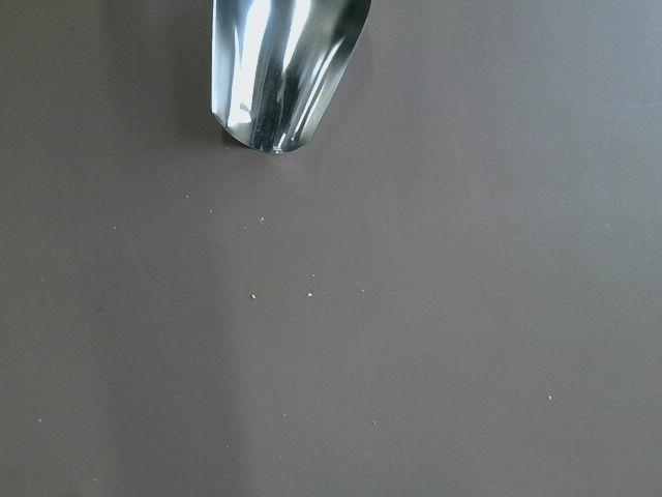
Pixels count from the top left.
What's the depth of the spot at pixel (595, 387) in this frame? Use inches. 14in
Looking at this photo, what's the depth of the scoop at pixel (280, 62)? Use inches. 12in
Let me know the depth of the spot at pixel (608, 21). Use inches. 13in
